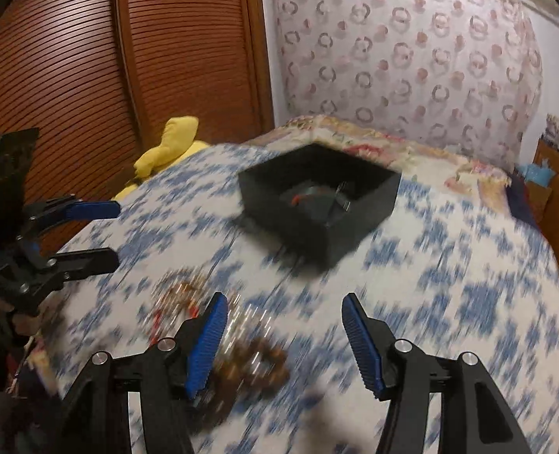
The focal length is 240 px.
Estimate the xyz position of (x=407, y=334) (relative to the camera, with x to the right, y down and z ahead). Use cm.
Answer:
(9.8, 8.1, 15.2)

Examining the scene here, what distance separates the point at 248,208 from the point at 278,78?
222.9 centimetres

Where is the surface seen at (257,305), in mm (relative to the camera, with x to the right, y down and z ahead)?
(-18, 64, 190)

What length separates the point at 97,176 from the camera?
680 mm

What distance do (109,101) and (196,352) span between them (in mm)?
945

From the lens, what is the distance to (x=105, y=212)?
0.198m

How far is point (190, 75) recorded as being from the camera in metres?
0.836

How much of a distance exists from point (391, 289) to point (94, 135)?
948 mm

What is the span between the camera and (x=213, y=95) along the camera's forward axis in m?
0.989

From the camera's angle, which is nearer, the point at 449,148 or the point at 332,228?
the point at 332,228

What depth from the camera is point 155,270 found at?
22.9 centimetres

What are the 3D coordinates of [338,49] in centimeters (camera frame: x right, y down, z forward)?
(47.8, -149.6, 157.1)

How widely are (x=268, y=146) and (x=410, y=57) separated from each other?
1436mm

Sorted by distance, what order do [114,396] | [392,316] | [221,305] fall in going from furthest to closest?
1. [392,316]
2. [221,305]
3. [114,396]

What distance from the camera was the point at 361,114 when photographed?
6.067 feet

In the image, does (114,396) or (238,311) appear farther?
(238,311)

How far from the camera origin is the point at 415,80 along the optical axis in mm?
1402

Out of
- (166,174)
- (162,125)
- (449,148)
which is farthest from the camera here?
(449,148)

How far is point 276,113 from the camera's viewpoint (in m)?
2.195

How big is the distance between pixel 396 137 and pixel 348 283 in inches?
50.85

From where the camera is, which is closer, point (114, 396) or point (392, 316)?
point (114, 396)

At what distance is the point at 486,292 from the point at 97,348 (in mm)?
379

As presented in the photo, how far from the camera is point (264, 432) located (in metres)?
0.111
